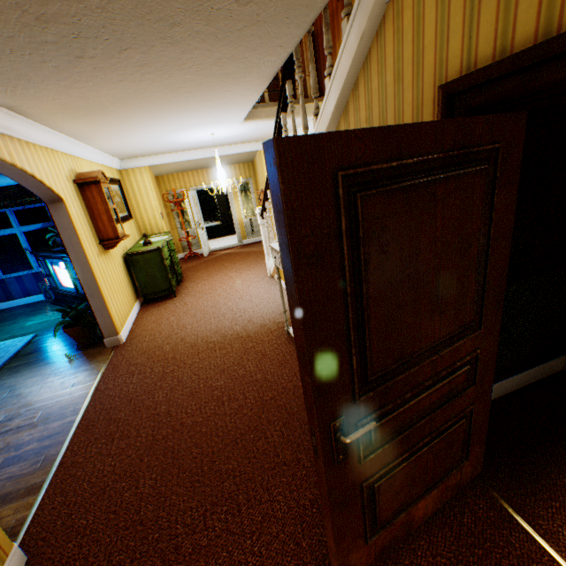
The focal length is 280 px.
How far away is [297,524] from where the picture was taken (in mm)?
1877

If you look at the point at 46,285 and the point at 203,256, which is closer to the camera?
the point at 46,285

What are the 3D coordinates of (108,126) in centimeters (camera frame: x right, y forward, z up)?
(-249, 404, 224)

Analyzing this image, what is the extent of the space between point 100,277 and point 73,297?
3.11m

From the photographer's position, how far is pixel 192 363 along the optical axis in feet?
12.5

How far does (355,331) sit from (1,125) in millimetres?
3937

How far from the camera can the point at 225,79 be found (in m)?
3.00

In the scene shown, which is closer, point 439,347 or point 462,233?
point 462,233

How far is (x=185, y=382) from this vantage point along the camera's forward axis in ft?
11.4

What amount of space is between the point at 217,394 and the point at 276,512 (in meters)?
1.43

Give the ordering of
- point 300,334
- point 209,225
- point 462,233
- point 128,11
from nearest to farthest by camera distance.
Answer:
point 300,334 < point 462,233 < point 128,11 < point 209,225

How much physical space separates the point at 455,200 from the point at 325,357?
834mm

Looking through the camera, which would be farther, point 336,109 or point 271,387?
point 271,387

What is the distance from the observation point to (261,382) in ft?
10.7

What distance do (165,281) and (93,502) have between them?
14.8 ft

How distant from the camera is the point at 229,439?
2.59 m

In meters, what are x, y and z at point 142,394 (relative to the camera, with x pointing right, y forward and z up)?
(-1.67, 3.38, -1.33)

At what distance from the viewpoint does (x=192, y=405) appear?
3080mm

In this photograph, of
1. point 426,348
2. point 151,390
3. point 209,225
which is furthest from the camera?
point 209,225

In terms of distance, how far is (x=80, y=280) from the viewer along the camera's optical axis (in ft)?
13.9

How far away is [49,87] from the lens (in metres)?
2.51

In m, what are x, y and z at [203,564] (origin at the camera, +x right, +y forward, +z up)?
(-0.49, 1.76, -1.75)

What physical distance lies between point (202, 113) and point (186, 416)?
4100 mm
